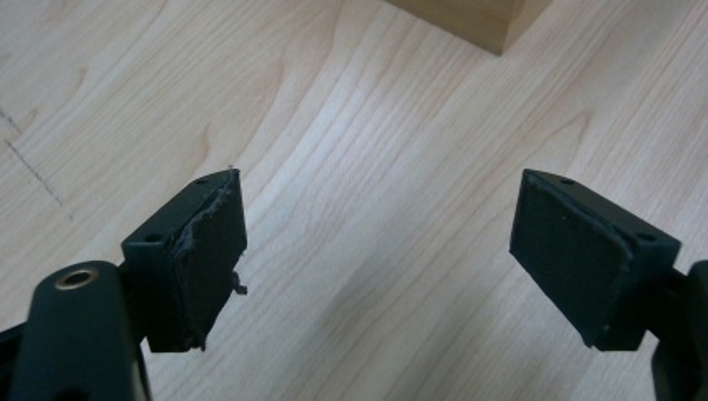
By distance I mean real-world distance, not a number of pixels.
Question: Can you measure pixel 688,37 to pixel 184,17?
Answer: Straight line: 24.6 centimetres.

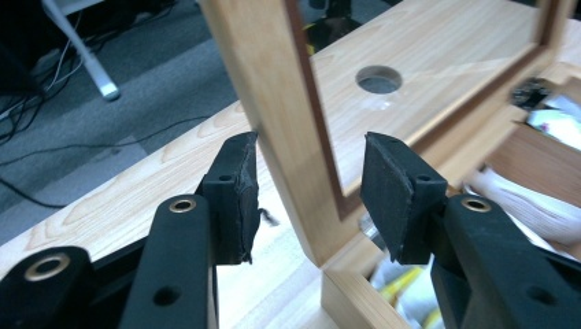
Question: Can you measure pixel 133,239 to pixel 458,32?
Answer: Straight line: 42.5 centimetres.

